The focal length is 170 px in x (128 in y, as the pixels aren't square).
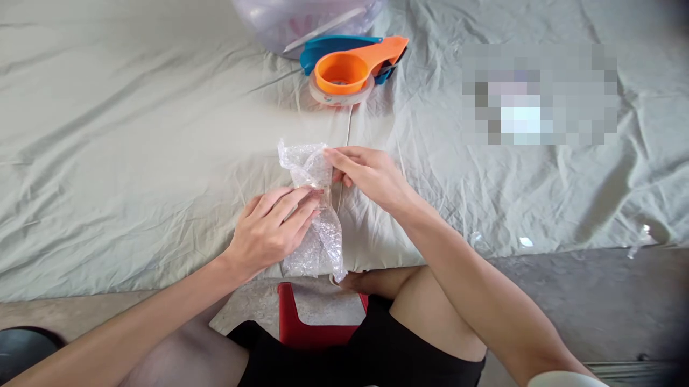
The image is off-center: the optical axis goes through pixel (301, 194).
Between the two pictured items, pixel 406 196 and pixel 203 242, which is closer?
pixel 406 196

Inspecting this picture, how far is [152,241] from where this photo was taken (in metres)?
0.26

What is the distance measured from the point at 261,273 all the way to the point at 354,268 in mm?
141

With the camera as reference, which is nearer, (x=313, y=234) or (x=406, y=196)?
(x=406, y=196)

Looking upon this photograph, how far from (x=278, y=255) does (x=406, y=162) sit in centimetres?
27.7

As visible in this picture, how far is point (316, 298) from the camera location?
71.2 centimetres

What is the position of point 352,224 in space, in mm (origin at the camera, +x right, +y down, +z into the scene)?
(81, 63, 268)

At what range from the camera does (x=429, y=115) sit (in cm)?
29.5

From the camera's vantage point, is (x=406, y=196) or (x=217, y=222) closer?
(x=406, y=196)

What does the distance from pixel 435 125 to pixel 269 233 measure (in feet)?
1.18

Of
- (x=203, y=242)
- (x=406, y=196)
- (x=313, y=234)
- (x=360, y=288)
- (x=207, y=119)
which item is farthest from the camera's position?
(x=360, y=288)

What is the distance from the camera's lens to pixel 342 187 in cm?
27.5

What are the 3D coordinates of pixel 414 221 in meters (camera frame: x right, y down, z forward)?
(0.121, 0.039, 0.182)

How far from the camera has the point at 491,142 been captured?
29.7cm

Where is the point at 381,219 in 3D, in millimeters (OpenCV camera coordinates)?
(127, 52, 272)

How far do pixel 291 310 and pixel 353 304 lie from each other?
1.079 feet

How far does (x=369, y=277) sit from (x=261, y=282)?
0.47m

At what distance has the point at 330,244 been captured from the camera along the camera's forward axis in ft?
0.70

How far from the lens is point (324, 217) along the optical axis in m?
0.23

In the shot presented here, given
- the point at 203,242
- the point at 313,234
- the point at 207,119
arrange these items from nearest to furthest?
1. the point at 313,234
2. the point at 203,242
3. the point at 207,119

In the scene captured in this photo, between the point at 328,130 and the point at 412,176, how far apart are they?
6.78 inches

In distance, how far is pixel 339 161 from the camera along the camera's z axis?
19.9 cm

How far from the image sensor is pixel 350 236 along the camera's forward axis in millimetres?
266
